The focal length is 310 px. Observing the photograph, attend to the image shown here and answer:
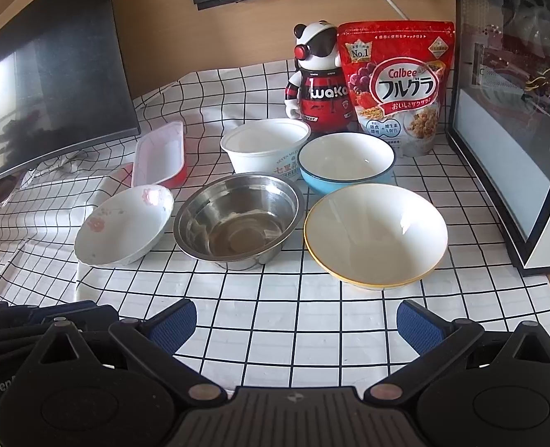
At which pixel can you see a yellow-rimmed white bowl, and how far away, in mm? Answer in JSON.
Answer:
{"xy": [376, 235], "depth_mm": 360}

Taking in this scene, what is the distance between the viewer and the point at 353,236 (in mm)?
362

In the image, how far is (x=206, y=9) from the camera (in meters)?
0.512

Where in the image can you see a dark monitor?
[44,86]

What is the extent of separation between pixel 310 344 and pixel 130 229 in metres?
0.363

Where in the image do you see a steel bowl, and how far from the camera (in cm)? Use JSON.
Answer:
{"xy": [238, 218], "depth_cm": 45.7}

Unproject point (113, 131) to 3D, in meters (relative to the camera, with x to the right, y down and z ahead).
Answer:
(-0.359, -0.203, 0.591)

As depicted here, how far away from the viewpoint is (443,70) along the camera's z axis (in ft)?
1.467

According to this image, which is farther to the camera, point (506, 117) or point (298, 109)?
point (298, 109)

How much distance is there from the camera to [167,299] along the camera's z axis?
14.61 inches

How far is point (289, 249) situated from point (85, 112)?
1.836 feet

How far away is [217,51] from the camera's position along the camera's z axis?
57.4 centimetres

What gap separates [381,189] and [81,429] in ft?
1.210

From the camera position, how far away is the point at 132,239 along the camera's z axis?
46.7cm

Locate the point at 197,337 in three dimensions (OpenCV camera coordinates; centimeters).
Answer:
(-8.9, 12.8, 32.3)

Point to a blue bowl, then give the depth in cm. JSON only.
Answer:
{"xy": [345, 163], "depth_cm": 46.2}

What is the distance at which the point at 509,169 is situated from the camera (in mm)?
324

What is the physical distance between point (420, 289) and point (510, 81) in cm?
30.7

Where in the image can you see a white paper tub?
(267, 150)

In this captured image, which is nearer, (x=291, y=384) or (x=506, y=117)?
(x=291, y=384)

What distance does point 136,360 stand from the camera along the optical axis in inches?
2.62

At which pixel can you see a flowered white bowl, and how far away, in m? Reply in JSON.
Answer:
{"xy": [124, 225], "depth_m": 0.499}

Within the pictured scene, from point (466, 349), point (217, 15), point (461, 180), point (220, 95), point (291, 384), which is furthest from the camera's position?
point (220, 95)
